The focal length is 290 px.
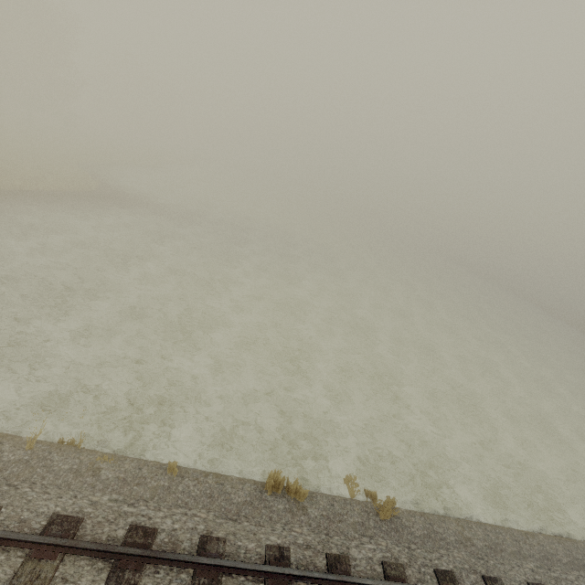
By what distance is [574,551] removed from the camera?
9.16 meters

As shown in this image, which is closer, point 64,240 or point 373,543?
point 373,543

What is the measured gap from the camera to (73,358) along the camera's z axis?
10.2m

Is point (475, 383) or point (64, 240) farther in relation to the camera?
point (475, 383)

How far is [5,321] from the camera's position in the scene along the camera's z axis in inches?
412

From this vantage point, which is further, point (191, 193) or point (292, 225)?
point (292, 225)

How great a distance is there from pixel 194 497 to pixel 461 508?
952 cm

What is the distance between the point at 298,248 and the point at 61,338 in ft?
79.6

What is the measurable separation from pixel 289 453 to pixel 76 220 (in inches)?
768

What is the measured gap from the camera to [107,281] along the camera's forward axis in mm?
14633

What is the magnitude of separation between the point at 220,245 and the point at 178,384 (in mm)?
15493

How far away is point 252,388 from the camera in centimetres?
1203

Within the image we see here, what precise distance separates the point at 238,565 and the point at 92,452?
14.0ft

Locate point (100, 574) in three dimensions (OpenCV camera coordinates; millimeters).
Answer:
(-3361, 4926, 5109)

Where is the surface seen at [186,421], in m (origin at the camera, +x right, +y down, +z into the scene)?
(-3.50, 4.29, 9.70)

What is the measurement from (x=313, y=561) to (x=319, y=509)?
123 centimetres

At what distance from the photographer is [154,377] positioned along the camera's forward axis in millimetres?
10836

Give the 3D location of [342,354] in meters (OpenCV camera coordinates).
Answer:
(2.87, 3.55, 16.83)

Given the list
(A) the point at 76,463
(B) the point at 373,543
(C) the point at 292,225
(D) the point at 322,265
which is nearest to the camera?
(A) the point at 76,463

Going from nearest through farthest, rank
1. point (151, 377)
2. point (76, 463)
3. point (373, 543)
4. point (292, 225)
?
point (76, 463), point (373, 543), point (151, 377), point (292, 225)

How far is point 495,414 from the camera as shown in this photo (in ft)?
55.3
